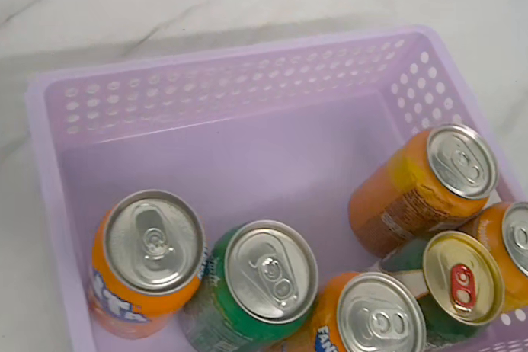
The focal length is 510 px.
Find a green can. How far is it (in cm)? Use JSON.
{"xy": [248, 308], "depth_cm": 26.6}
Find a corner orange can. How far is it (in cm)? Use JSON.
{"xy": [147, 239], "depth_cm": 26.7}
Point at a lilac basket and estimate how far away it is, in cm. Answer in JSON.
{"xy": [264, 128], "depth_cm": 44.3}
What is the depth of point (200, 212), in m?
0.40
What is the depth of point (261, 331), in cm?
26.9
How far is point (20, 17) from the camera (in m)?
0.43
